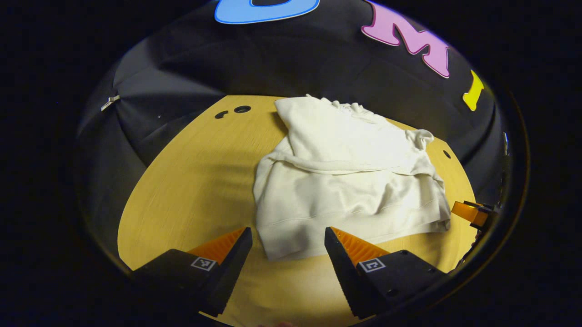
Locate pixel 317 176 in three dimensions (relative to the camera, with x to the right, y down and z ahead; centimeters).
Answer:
(4.5, 1.8, 23.8)

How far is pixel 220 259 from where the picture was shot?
71 mm

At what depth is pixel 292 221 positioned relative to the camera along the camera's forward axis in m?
0.18

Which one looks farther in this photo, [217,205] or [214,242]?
[217,205]

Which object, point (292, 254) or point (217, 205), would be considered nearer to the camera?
point (292, 254)

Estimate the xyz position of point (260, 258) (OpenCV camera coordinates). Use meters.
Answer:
(-0.038, 0.133, 0.149)

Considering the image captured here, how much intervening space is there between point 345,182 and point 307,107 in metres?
0.21

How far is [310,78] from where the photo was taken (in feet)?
1.21

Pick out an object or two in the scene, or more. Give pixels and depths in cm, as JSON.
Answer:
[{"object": "wooden bench", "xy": [191, 181], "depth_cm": 22.1}, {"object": "cream sweatshirt", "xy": [345, 181], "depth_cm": 23.7}]

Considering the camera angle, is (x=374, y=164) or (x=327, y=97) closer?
(x=374, y=164)

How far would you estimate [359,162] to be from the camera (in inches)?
10.45

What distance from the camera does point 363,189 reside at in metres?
0.23

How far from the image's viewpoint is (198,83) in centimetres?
37.4

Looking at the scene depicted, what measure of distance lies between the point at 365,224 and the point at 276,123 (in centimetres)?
32.3

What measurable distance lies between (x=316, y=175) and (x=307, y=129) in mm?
119

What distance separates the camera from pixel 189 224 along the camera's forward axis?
167mm

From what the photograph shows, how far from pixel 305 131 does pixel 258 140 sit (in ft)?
0.35

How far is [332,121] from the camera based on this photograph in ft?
1.04
